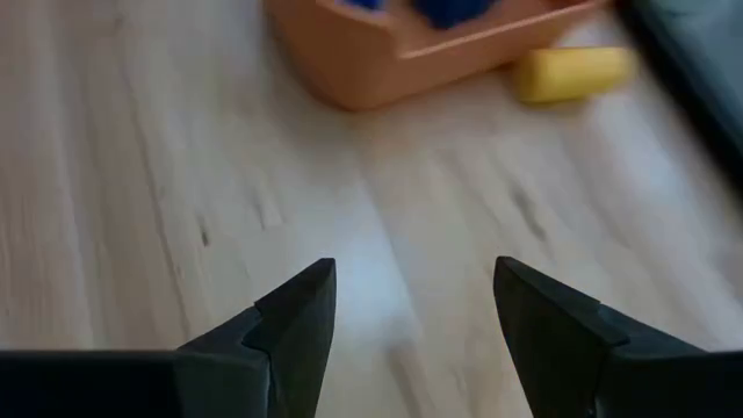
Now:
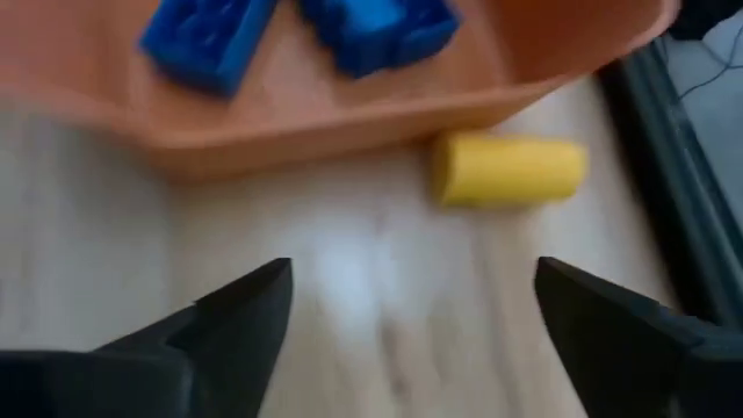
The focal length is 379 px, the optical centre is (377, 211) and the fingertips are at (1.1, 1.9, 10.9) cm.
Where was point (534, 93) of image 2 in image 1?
[581, 9]
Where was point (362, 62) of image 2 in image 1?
[450, 16]
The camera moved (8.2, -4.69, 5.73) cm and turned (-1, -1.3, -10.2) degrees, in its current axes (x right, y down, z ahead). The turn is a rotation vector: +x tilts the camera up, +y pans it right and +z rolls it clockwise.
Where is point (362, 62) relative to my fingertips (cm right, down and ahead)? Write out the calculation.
Same point in image 1: (450, 16)
Lens distortion: small
With the camera's turn undone = (450, 16) rotated by (1, 1.3, 10.2) degrees = (494, 24)
Disparity in x = 494 − 362 = 132 px
Pixels from centre = 494 − 377 = 117 px
Depth = (focal length × move right − pixels from centre × move ahead) ÷ disparity = (379 × 8.2 − 117 × 5.73) ÷ 132 = (3107.8 − 670.41) ÷ 132 = 2437.39 ÷ 132 = 18.5 cm
Right of the camera = (x − centre x) × depth ÷ focal length = (362 − 377) × 18.5 ÷ 379 = -0.7 cm
Down from the camera = (y − centre y) × depth ÷ focal length = (62 − 211) × 18.5 ÷ 379 = -7.3 cm
From the fingertips = (right, down, depth) − fingertips = (-0.7, -7.3, 18.5) − (1.1, 1.9, 10.9) = (-1.8, -9.2, 7.6) cm
Between the fingers? no
